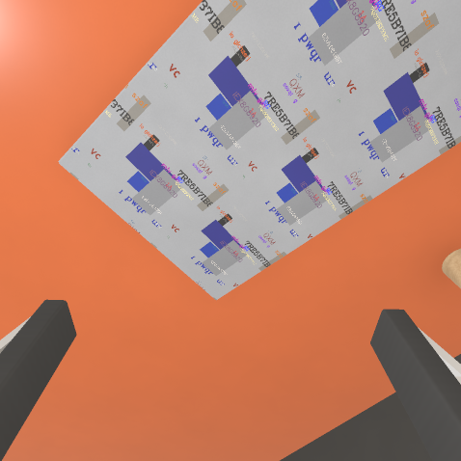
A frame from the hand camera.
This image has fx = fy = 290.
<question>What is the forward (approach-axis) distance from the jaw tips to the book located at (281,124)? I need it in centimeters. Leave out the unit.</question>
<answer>10.4</answer>
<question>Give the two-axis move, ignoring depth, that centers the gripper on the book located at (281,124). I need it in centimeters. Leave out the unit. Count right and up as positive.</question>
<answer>(3.1, 4.8)</answer>
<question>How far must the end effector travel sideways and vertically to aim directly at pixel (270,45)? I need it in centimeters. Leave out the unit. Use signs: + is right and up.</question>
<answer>(2.2, 8.6)</answer>
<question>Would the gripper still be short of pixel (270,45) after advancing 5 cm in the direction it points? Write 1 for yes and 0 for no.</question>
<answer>1</answer>
